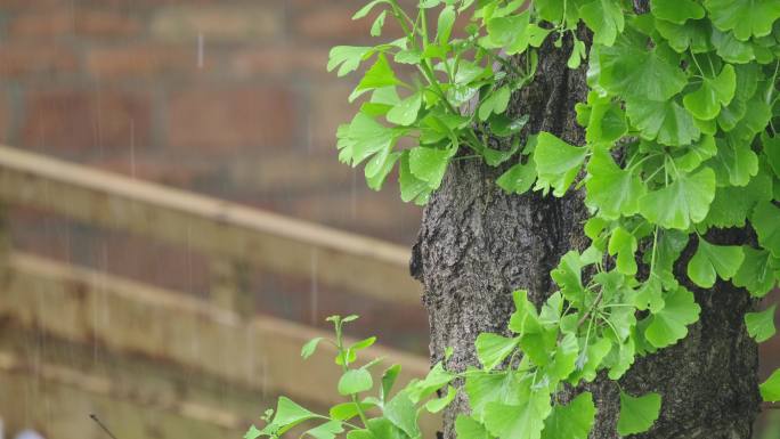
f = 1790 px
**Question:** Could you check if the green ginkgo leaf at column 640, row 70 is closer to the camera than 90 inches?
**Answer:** yes

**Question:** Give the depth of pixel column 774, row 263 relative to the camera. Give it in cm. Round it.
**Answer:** 132 centimeters

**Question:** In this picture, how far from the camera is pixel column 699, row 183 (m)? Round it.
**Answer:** 1.27 meters

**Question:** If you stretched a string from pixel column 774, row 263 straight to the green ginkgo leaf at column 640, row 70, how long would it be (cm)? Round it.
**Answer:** 18 centimeters

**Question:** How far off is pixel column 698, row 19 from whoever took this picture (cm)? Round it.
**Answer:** 128 centimeters

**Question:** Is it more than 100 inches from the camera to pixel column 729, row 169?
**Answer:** no

